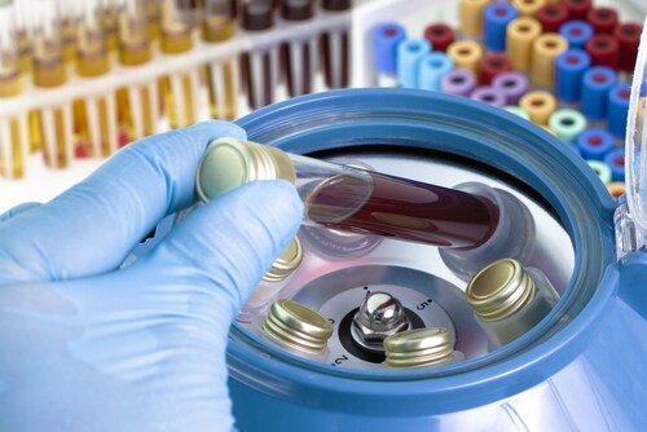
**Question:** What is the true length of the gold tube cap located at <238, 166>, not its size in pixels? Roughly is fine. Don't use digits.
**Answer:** Three centimetres

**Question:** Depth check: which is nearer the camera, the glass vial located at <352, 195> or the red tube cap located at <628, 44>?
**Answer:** The glass vial

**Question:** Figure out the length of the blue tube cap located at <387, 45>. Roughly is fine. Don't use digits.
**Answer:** Two centimetres

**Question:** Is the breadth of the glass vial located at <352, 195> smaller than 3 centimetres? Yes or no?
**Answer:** Yes

